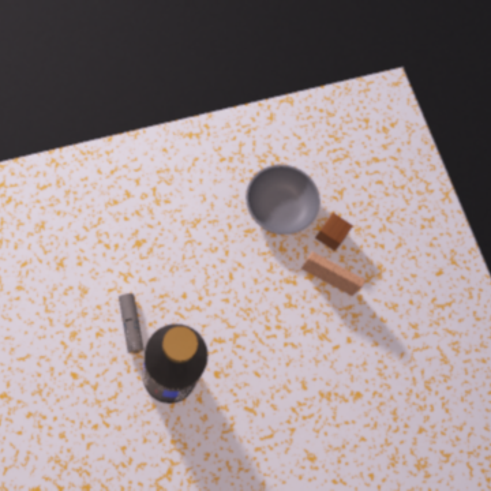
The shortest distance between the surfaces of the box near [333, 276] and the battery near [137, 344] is 0.20 m.
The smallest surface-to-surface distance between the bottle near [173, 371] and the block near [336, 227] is 0.21 m.
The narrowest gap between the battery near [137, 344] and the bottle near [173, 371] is 0.01 m.
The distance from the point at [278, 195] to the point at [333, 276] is 0.12 m.
